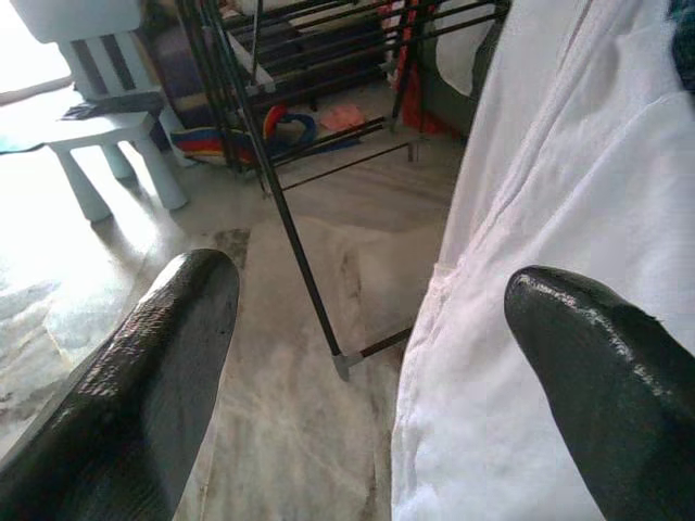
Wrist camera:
<question>Taking the spot at column 185, row 411 as the reference, how far behind it is the spot at column 144, row 211 in depth? Answer in a sentence.</question>
<answer>Depth difference is 48.2 inches.</answer>
<question>Taking the spot at column 149, row 351 as the reference, how far behind it is the spot at column 375, row 479 in depth? Answer in a sentence.</question>
<answer>Depth difference is 26.2 inches.</answer>
<question>Taking the spot at column 113, row 414 as the reference, how far behind it is the spot at column 219, row 456 in depth? Answer in a sentence.</question>
<answer>Depth difference is 28.7 inches.</answer>
<question>Give me the range from the camera to the spot at column 28, row 20. Tell me briefly.</question>
<answer>Around 43.8 inches.</answer>
<question>Not the pixel distance, the real one: how far is the spot at column 113, row 414 from the spot at column 219, row 456? Tell me briefly.</question>
<answer>Approximately 32.6 inches.</answer>
